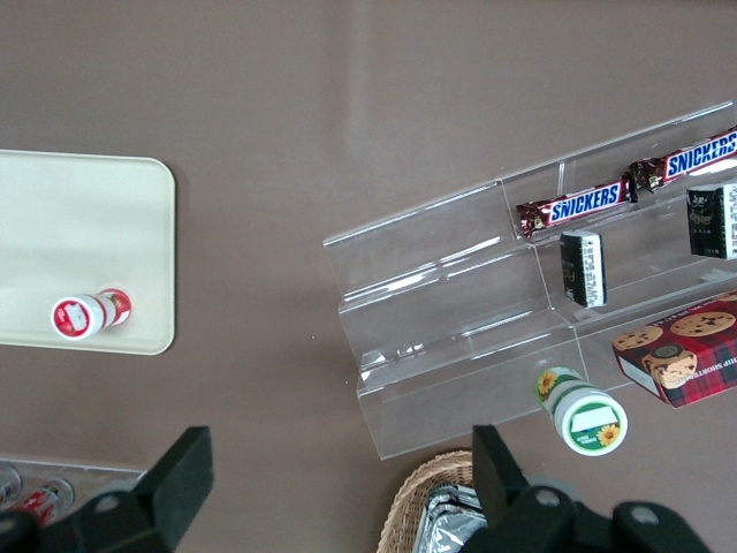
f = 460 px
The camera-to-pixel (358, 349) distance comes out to 605 millimetres.
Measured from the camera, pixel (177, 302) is 608 millimetres away.
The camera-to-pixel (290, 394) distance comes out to 622 millimetres.
